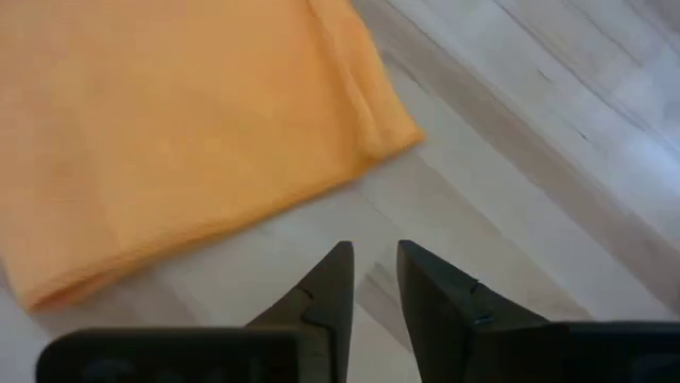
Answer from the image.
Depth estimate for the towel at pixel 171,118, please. 16.0cm
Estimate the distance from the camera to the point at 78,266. 13.0cm
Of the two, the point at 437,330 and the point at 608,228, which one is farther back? the point at 608,228
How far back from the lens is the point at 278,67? 18.5cm
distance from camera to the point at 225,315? 14.0cm
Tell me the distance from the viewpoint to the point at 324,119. 18.2cm
